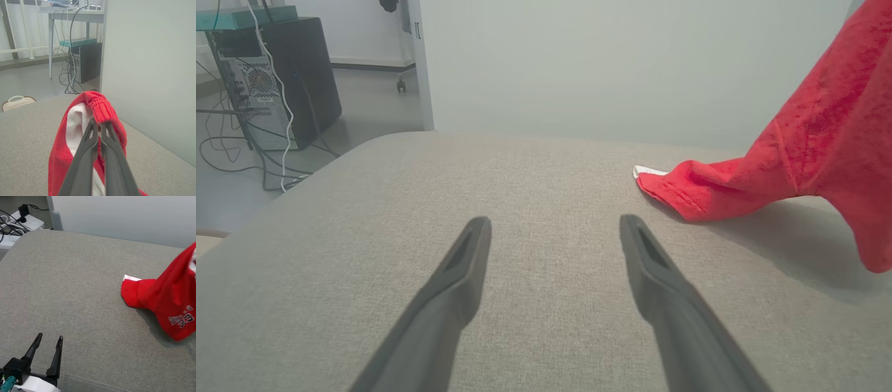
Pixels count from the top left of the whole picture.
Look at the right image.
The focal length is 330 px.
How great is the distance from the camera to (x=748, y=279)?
10.63 inches

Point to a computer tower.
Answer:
[305,77]

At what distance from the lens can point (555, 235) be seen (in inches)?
12.25

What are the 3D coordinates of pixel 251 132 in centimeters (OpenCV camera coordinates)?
(-123.2, -26.4, 138.0)

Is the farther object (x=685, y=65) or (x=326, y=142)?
(x=326, y=142)

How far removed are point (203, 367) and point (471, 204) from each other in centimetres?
22.7

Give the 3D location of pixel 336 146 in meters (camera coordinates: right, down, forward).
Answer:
(-1.037, -0.249, 1.654)

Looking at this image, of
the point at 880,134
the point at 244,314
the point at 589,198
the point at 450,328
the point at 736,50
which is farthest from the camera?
the point at 736,50

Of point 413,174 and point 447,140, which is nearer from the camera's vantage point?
point 413,174

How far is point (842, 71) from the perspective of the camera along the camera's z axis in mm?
208

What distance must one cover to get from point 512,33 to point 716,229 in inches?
23.17

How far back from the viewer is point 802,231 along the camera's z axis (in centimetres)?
32.1

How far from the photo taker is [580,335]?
0.23 m

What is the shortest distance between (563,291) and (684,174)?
0.19 metres

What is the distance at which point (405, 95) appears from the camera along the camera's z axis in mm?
2287

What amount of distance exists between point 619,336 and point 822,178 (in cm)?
19.2

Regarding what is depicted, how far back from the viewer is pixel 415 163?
0.44 metres

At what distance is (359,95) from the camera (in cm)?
225.1

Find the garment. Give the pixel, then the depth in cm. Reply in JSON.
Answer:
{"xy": [880, 114], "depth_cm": 19.2}
